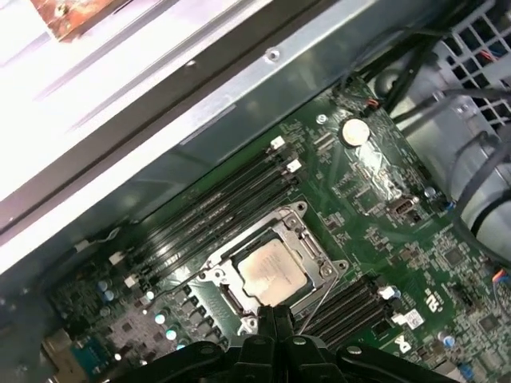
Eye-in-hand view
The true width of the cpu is 4.4 cm.
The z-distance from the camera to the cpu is 23.9 cm.
